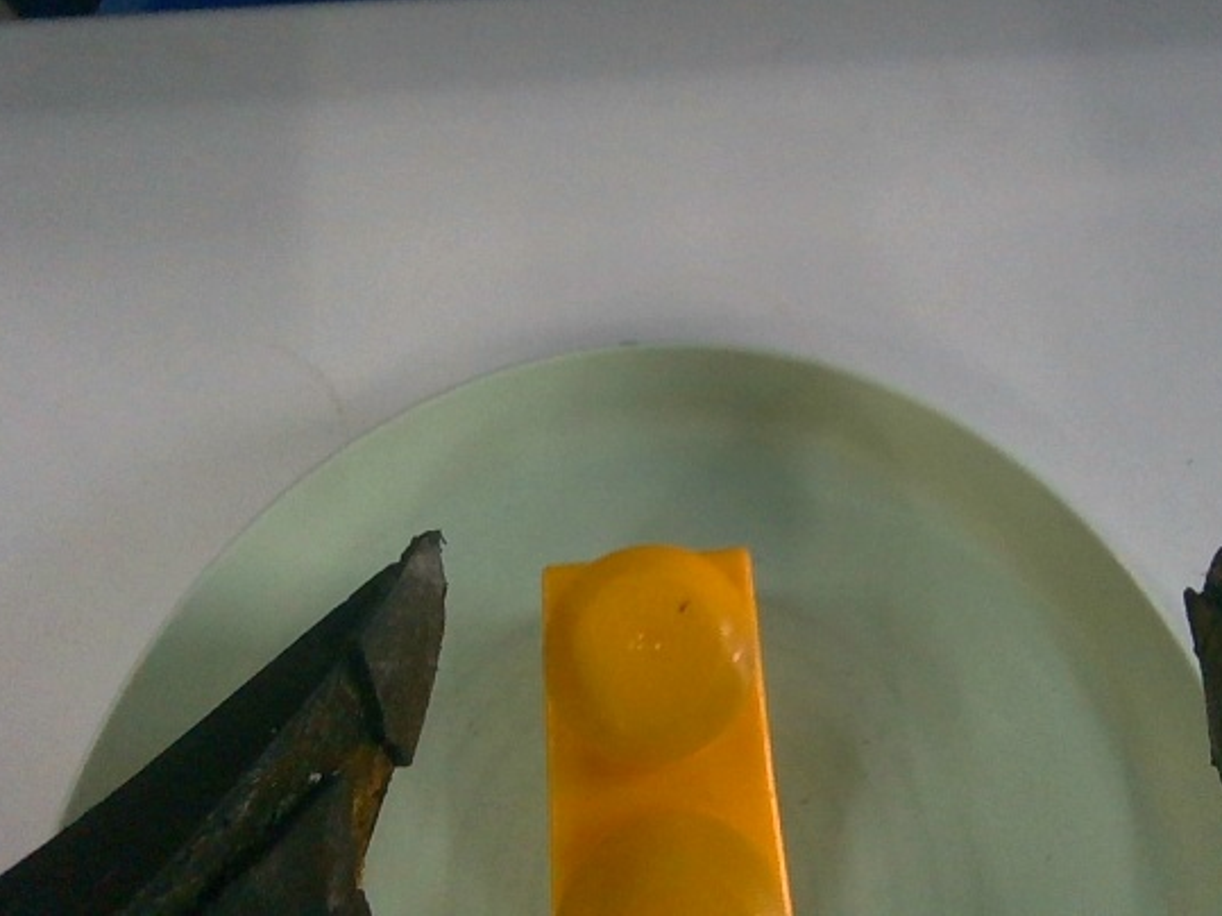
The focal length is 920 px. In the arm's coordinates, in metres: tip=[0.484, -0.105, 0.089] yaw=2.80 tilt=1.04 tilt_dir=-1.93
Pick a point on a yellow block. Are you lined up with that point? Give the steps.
Yellow block: pixel (658, 722)
Spot straight below the gripper: (775, 706)
Gap right in the picture ≈ -0.017 m
Gap up in the picture ≈ -0.011 m
Picture right, in the arm's axes = (cos(yaw), sin(yaw)) = (cos(2.80), sin(2.80)) = (-0.942, 0.335)
Picture up, in the arm's axes = (-sin(yaw), cos(yaw)) = (-0.335, -0.942)
Move = gap right · picture right + gap up · picture up = -0.017 · (-0.942, 0.335) + (-0.011) · (-0.335, -0.942) = (0.020, 0.005) m
Target = tip + move = (0.484, -0.105) + (0.020, 0.005) = (0.504, -0.100) m
Length of the move = √(0.020² + 0.005²) = 0.021 m
Lined up (within 0.02 m)? 0.021 ≥ 0.02, so no
